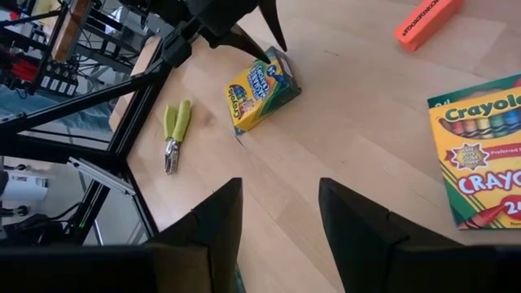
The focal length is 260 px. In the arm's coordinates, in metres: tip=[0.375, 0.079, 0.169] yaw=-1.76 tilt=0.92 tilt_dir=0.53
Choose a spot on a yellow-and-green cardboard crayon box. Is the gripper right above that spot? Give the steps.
Yellow-and-green cardboard crayon box: pixel (263, 89)
Spot straight below the gripper: (401, 207)
Offset right in the image ≈ -0.138 m
Offset up in the image ≈ 0.156 m
Image right, in the arm's axes = (cos(yaw), sin(yaw)) = (cos(-1.76), sin(-1.76)) = (-0.188, -0.982)
Image up, in the arm's axes = (-sin(yaw), cos(yaw)) = (0.982, -0.188)
Move = offset right · image right + offset up · image up = -0.138 · (-0.188, -0.982) + 0.156 · (0.982, -0.188) = (0.179, 0.106) m
Target = tip + move = (0.375, 0.079) + (0.179, 0.106) = (0.554, 0.185) m
Distance to move = √(0.179² + 0.106²) = 0.208 m
Lined up (within 0.02 m)? 0.208 ≥ 0.02, so no
